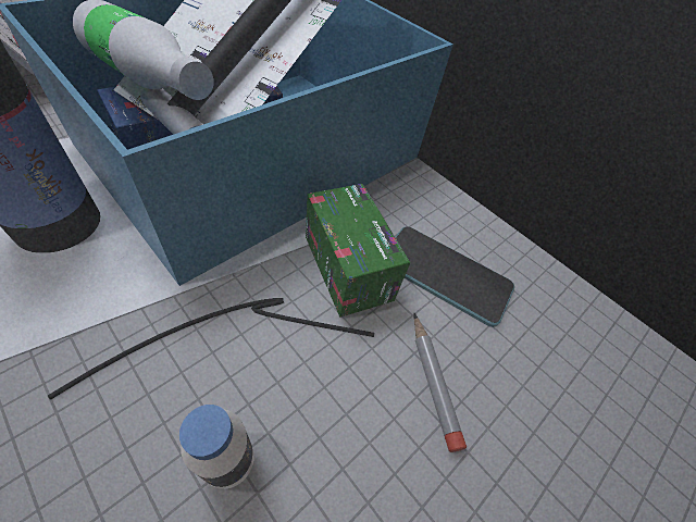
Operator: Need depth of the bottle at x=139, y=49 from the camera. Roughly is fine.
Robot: 33 cm
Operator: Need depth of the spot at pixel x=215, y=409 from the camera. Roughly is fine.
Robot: 24 cm
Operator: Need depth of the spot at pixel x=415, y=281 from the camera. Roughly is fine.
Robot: 44 cm
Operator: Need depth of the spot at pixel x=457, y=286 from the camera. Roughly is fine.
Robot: 44 cm
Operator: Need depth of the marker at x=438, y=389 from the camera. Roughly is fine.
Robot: 35 cm
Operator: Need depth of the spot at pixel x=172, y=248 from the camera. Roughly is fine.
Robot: 36 cm
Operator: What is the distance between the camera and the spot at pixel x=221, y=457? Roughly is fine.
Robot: 24 cm
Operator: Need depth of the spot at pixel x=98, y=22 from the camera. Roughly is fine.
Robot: 37 cm
